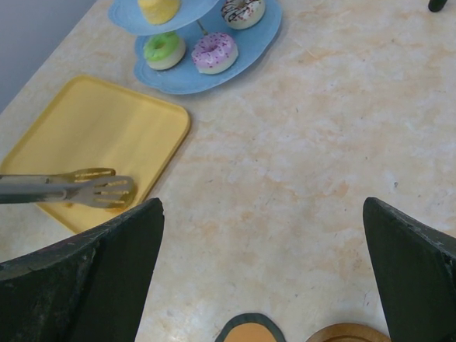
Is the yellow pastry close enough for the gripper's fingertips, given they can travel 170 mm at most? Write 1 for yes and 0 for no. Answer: 0
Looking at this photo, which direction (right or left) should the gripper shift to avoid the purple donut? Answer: right
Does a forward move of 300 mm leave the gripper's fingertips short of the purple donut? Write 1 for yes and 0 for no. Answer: 1
